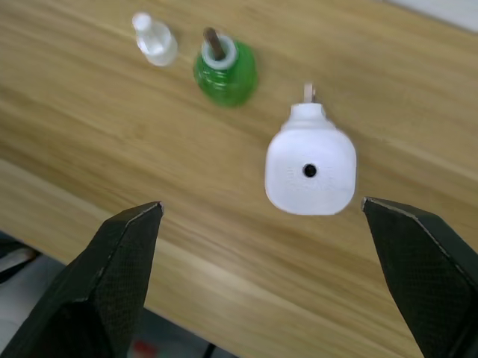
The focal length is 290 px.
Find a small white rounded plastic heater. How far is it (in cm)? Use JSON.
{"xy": [311, 159], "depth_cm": 16.5}
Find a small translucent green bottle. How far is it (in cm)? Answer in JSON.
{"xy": [225, 74], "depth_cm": 18.1}
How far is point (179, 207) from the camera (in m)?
0.221
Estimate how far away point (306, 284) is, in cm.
21.1
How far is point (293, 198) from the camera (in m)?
0.167
